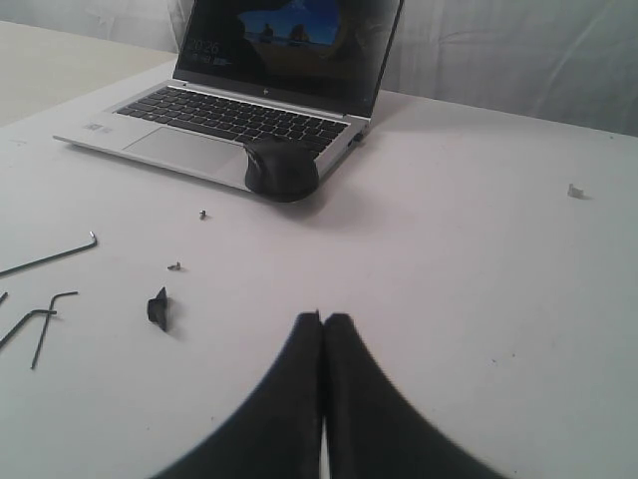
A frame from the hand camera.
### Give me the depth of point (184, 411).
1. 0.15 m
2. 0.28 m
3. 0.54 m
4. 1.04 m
2

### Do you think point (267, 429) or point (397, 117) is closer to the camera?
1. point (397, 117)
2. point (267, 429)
2

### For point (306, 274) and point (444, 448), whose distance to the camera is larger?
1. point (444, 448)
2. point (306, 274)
2

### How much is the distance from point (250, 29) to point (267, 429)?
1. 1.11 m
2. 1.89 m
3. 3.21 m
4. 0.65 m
4

